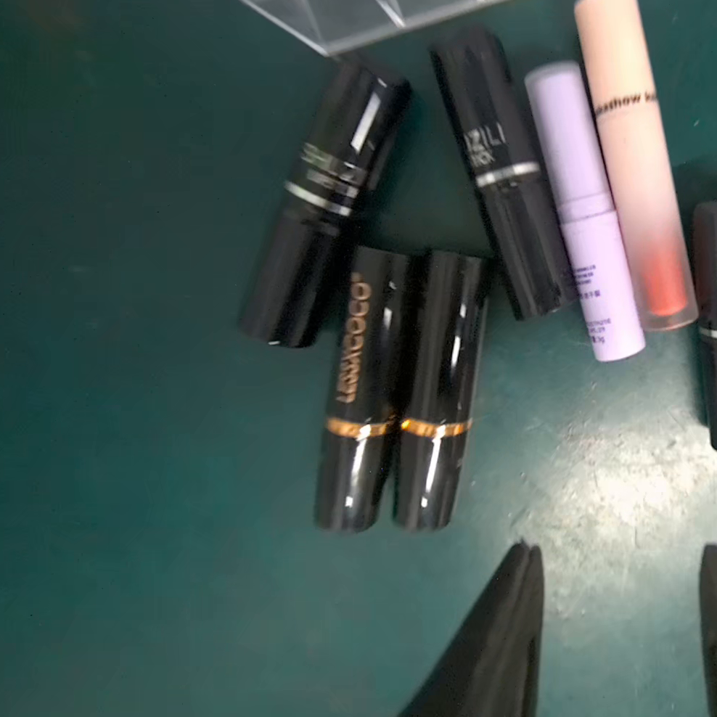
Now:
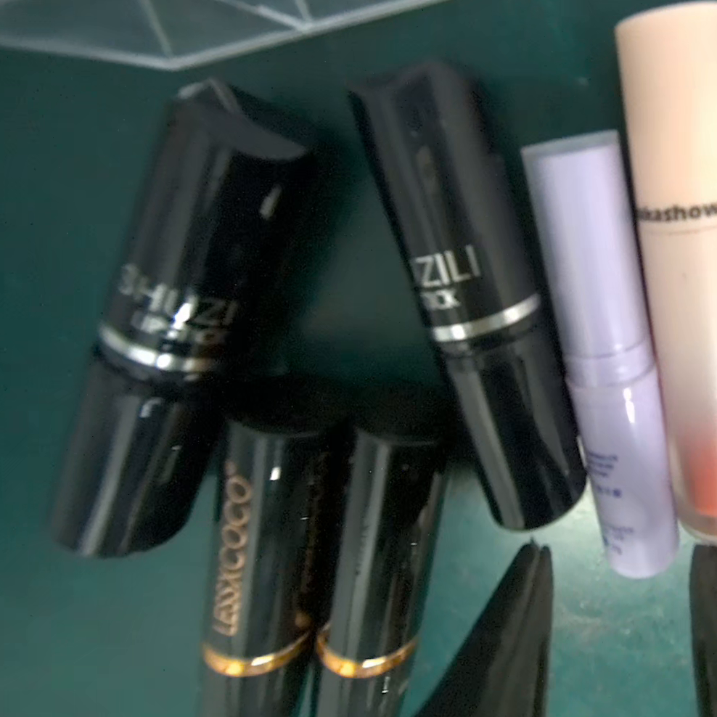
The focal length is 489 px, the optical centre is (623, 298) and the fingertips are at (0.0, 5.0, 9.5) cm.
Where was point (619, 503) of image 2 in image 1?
[599, 301]
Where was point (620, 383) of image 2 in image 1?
[593, 215]
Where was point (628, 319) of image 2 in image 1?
[594, 174]
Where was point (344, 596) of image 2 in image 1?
[424, 373]
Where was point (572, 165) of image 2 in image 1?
[554, 81]
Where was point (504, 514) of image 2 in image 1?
[523, 309]
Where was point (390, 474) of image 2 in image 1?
[455, 276]
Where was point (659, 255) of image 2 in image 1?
[609, 132]
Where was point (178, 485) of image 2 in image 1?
[322, 295]
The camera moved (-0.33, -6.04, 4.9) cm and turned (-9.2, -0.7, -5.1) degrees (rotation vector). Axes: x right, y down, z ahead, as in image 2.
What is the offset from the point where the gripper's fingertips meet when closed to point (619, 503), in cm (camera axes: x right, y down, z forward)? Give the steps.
Same point in image 1: (599, 301)
Lens distortion: small
Without the rotation = (599, 301) rotated by (9.2, 0.7, 5.1) degrees = (608, 220)
Disparity in y = 220 - 503 = -283 px
Pixels from centre = 220 - 298 = -78 px
Depth = (focal length * move down - pixels from centre * move ahead) / disparity = (489 * (-6.04) - (-78) * 4.9) / (-283) = (-2953.56 - (-382.2)) / (-283) = -2571.36 / (-283) = 9.1 cm
Right of the camera: about -0.1 cm
Down from the camera: about 3.6 cm
Offset = (right, down, depth) - fingertips = (-0.1, 3.6, 9.1) - (0.0, 5.0, 9.5) = (-0.1, -1.4, -0.4) cm
Between the fingers? maybe
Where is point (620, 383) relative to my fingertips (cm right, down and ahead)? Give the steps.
Same point in image 1: (593, 215)
Lens distortion: small
Without the rotation = (593, 215) rotated by (9.2, 0.7, 5.1) degrees = (609, 129)
Disparity in y = 129 - 383 = -254 px
Pixels from centre = 129 - 298 = -169 px
Depth = (focal length * move down - pixels from centre * move ahead) / disparity = (489 * (-6.04) - (-169) * 4.9) / (-254) = (-2953.56 - (-828.1)) / (-254) = -2125.46 / (-254) = 8.4 cm
Right of the camera = (x - centre x) * depth / focal length = (620 - 623) * 8.4 / 489 = -0.1 cm
Down from the camera = (y - centre y) * depth / focal length = (383 - 298) * 8.4 / 489 = 1.5 cm
Offset = (right, down, depth) - fingertips = (-0.1, 1.5, 8.4) - (0.0, 5.0, 9.5) = (-0.1, -3.5, -1.1) cm
Between the fingers? no
